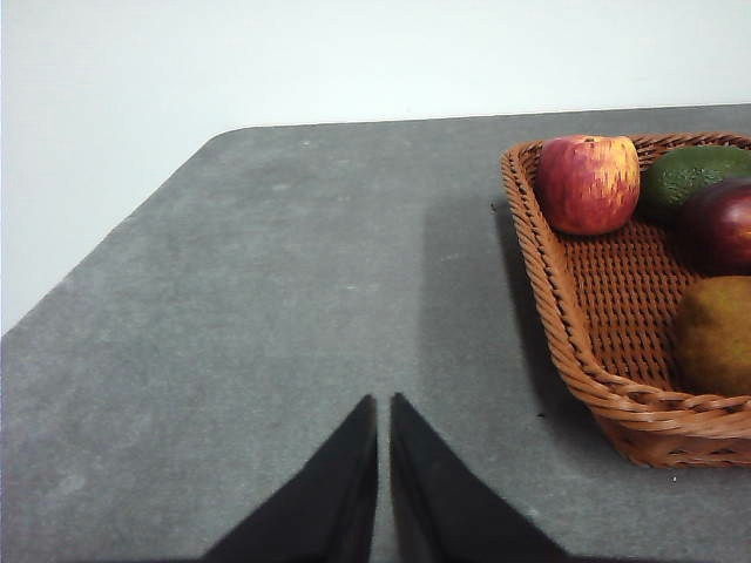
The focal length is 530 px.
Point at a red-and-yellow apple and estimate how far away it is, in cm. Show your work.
Location: (588, 173)
Edges: (587, 135), (587, 233)
Apparent size = 233 − 135 = 98 px
Physical size ≈ 6.7 cm
Distance = focal length × physical size ÷ apparent size = 530 × 6.7 ÷ 98 = 36.2 cm
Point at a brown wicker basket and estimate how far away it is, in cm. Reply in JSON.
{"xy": [608, 290], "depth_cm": 33.7}
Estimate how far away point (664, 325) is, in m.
0.305
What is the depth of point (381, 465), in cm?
25.1
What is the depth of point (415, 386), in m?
0.292
